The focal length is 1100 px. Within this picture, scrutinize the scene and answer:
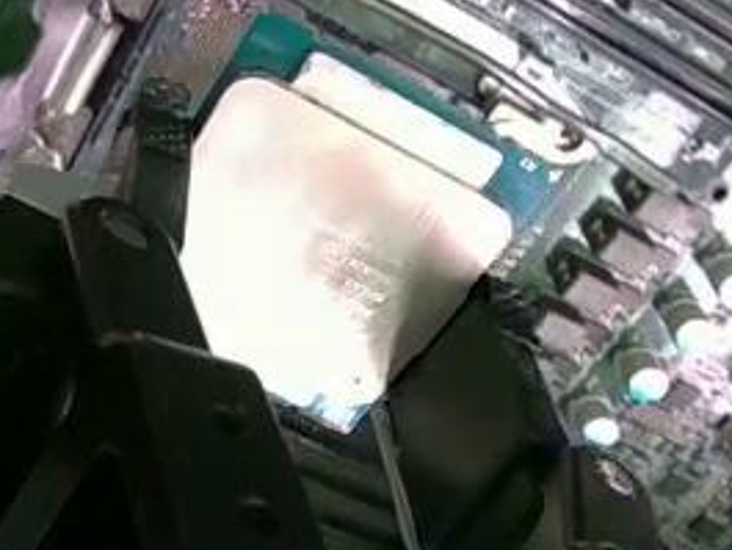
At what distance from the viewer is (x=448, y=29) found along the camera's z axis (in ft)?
0.623

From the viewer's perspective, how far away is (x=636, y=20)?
0.630ft

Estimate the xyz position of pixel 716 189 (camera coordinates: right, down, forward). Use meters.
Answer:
(0.064, -0.016, 0.213)

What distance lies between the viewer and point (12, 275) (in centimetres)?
10.2

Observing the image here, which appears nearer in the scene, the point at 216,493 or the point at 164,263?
the point at 216,493

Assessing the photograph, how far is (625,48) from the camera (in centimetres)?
19.4

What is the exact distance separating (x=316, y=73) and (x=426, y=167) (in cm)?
1.9

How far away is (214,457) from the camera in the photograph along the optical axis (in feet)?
0.260

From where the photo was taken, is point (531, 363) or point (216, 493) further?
point (531, 363)

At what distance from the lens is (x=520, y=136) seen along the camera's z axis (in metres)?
0.197

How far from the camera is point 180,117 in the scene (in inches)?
5.54

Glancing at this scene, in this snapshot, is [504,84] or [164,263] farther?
[504,84]

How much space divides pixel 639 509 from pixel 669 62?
0.101 metres

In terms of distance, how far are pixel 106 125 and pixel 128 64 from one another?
13mm

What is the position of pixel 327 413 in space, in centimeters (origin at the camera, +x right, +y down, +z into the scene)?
(-0.6, 2.0, 16.2)

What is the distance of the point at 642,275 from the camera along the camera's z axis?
0.221 m

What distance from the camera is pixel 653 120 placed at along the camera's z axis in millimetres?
204

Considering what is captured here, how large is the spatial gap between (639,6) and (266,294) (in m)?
0.085

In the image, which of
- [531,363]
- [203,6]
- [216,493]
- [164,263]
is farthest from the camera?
[203,6]

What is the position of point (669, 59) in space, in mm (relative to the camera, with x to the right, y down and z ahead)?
(51, -37, 196)

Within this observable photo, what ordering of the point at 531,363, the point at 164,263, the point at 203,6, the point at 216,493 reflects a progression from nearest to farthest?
the point at 216,493 → the point at 164,263 → the point at 531,363 → the point at 203,6

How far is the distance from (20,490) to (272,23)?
0.066 m
